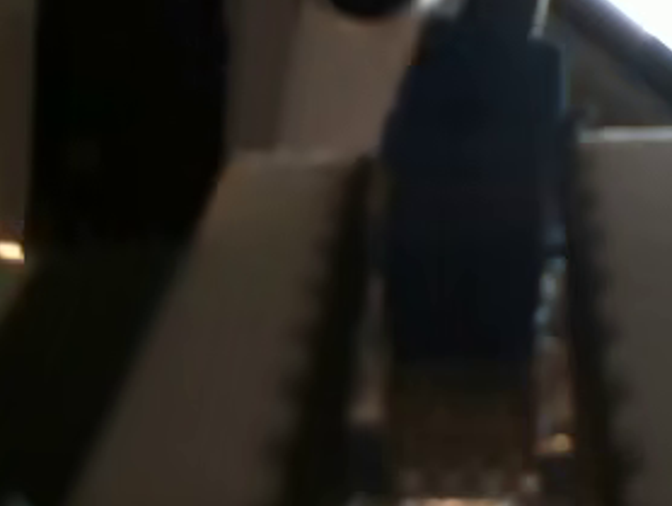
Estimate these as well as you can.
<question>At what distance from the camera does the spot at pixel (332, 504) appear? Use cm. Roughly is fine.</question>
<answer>8 centimeters.</answer>
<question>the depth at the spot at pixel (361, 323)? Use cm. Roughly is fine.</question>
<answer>11 centimeters.</answer>
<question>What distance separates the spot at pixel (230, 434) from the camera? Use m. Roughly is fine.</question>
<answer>0.08 meters.</answer>
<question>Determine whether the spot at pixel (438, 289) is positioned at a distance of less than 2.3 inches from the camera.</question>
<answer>Nope.</answer>
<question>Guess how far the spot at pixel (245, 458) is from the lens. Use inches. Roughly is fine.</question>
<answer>3 inches.</answer>
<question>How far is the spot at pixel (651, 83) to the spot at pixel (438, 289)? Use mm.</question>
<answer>2587 millimeters.</answer>
